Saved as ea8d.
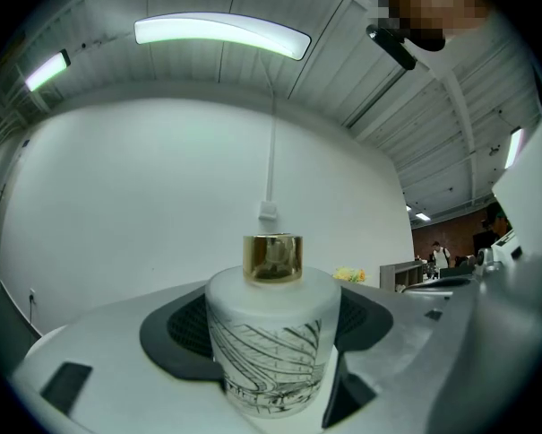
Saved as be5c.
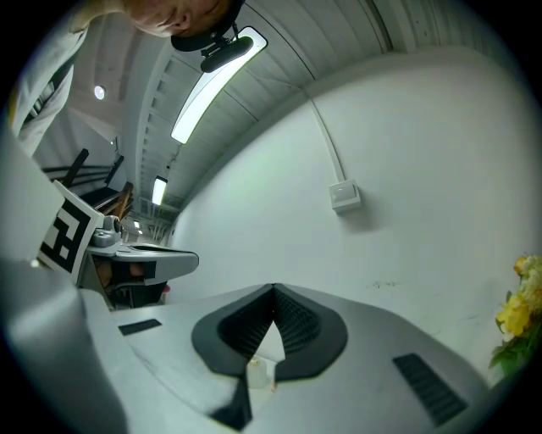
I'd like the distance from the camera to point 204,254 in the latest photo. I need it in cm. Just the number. 95.7
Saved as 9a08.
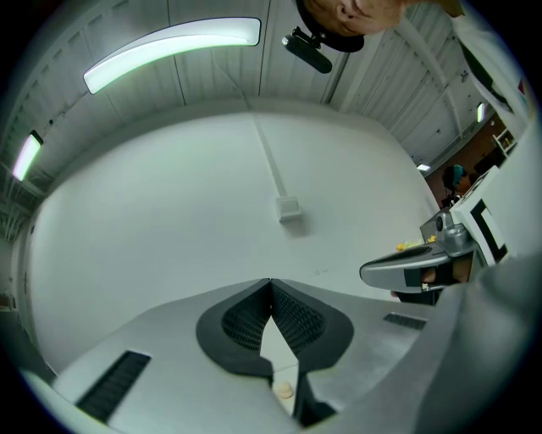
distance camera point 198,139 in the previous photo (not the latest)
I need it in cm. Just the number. 124.0
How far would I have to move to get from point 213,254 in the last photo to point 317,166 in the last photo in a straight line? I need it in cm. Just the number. 62.3
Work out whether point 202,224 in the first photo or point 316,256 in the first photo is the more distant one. point 316,256 in the first photo
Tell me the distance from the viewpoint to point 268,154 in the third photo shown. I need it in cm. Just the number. 59.6
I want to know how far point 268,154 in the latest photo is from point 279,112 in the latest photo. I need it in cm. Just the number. 51.8
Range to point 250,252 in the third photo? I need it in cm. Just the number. 41.6
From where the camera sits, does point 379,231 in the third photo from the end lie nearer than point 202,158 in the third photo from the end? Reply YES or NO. NO
